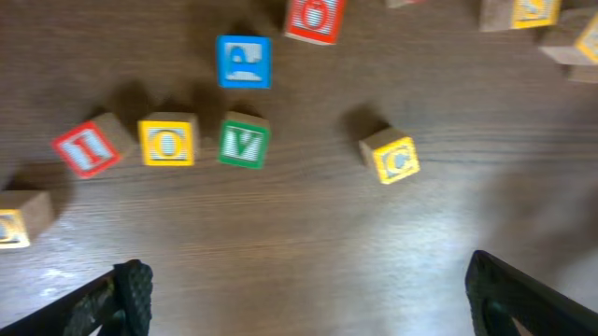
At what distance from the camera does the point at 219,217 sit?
25.3cm

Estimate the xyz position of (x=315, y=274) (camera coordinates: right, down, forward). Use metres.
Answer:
(0.015, 0.101, 0.290)

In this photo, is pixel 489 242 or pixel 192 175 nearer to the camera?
pixel 192 175

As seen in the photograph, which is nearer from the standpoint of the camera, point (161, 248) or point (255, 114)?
point (255, 114)

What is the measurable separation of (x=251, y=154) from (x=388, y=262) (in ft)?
0.595

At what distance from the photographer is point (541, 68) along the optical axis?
24.6cm

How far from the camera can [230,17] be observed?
201 millimetres

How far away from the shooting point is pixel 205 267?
27.0 cm

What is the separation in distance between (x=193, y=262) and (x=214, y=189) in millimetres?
74

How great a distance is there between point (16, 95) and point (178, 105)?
0.103 m

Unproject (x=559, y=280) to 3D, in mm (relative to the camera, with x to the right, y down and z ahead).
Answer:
(295, 127, 341)

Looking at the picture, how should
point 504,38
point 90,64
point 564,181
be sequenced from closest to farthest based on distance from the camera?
point 90,64 < point 504,38 < point 564,181

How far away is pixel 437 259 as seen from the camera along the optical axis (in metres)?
0.304

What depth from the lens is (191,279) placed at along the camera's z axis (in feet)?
0.892

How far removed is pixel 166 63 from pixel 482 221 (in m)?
0.310

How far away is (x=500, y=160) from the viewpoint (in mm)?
272

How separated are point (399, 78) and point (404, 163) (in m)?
0.065

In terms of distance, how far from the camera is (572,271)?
338 mm

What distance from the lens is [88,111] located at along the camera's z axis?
210 millimetres

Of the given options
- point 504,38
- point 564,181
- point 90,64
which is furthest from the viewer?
point 564,181

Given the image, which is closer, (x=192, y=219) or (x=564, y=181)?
(x=192, y=219)

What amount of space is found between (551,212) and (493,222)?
0.208 feet

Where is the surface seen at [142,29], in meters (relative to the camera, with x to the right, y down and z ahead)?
(-0.103, -0.091, 0.197)
